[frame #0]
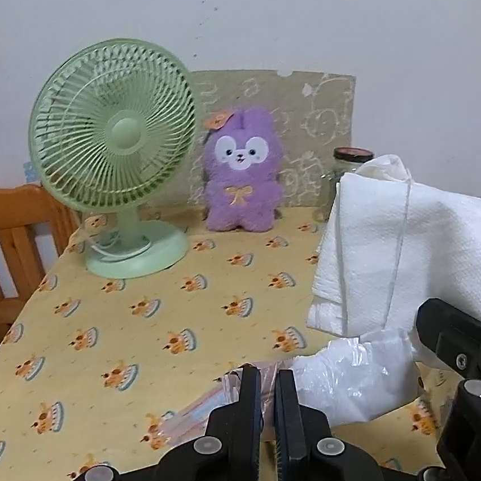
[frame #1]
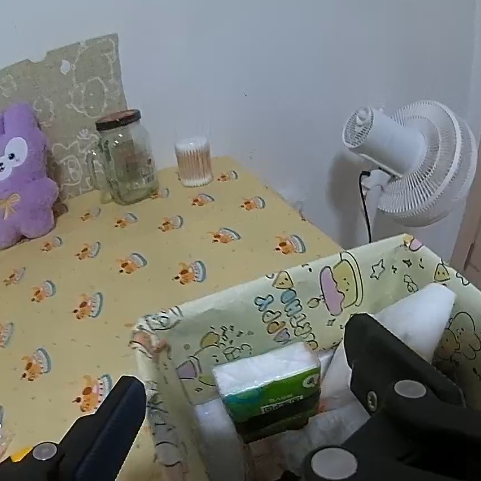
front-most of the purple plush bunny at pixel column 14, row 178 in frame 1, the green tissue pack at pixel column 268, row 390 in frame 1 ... the green tissue pack
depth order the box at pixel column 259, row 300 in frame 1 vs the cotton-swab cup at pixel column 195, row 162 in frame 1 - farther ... the cotton-swab cup
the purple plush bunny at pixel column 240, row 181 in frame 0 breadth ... 12.9 centimeters
